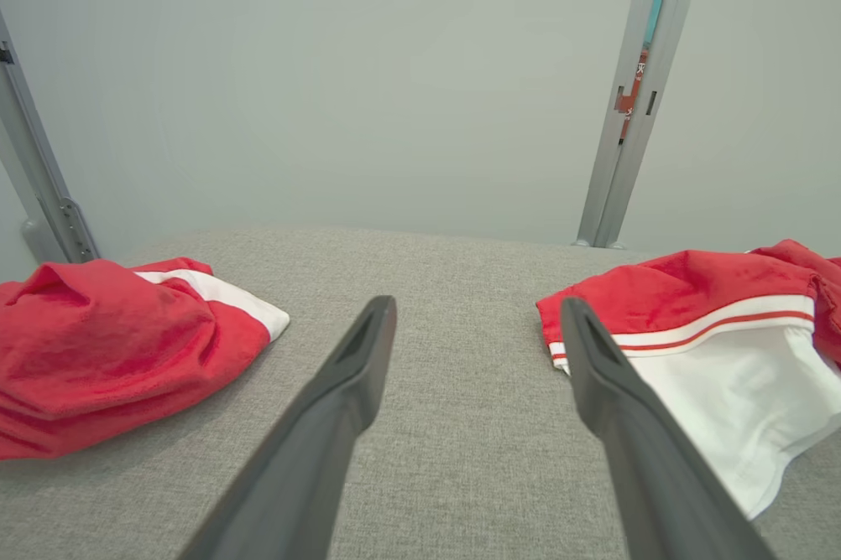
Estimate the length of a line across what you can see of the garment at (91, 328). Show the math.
True size: about 8.4 cm
Edges: (66, 264), (130, 428)
Size in the image = sqrt((130 - 66)^2 + (428 - 264)^2) = 176 px
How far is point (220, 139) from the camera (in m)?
0.689
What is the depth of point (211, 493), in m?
0.188
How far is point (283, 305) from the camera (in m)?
0.306
